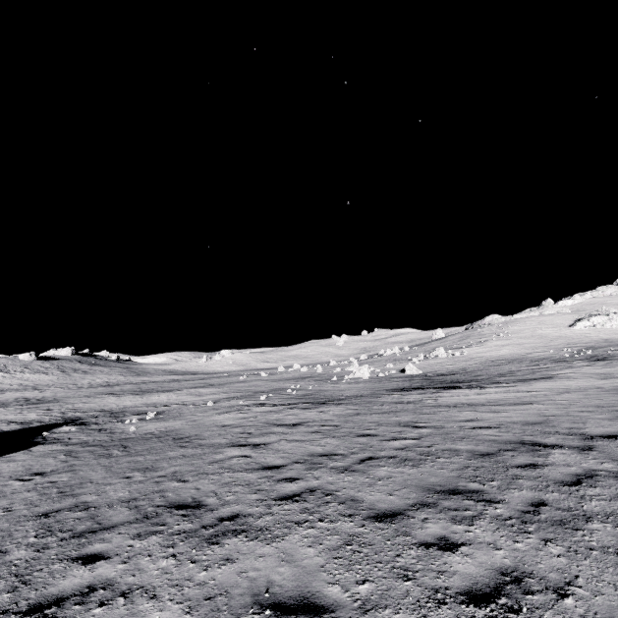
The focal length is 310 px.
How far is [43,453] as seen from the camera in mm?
14002

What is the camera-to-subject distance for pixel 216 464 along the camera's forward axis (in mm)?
9793

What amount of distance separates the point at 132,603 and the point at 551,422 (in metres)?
12.6

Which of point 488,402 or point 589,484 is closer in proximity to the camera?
point 589,484

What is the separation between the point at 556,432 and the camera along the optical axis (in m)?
9.69

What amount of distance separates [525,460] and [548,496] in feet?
6.72

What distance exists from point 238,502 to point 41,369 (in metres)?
83.3

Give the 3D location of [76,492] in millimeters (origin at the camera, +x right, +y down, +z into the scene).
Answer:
(-6435, 5106, 8672)

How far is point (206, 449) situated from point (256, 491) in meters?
5.13

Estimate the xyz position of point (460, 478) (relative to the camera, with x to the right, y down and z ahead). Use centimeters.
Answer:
(338, 382, 699)

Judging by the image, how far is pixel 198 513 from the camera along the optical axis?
21.7ft

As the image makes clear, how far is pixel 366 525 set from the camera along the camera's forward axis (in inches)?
217

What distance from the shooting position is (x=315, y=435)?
1201 cm

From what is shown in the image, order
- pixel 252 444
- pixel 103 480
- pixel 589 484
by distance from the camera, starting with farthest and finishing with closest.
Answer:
pixel 252 444 → pixel 103 480 → pixel 589 484

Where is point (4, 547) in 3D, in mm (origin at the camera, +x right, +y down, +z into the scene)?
(-5855, 4609, 6029)

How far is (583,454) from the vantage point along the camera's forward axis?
7.80m

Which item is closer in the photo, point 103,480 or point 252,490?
point 252,490

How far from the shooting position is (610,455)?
7593 mm

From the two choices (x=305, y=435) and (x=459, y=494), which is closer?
(x=459, y=494)

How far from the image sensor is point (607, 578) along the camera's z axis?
12.6ft

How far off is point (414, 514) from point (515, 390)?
53.2 ft

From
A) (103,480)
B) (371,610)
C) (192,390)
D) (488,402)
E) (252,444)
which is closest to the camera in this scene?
(371,610)

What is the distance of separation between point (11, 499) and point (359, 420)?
38.8ft
